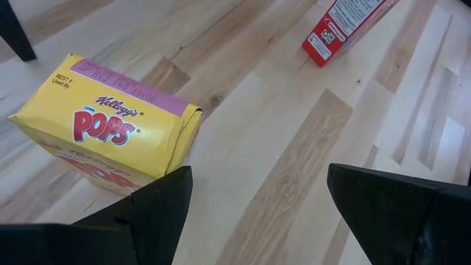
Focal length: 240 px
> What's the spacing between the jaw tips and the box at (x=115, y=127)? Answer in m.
From the fingertips, the distance to the box at (x=115, y=127) comes to 0.067 metres.
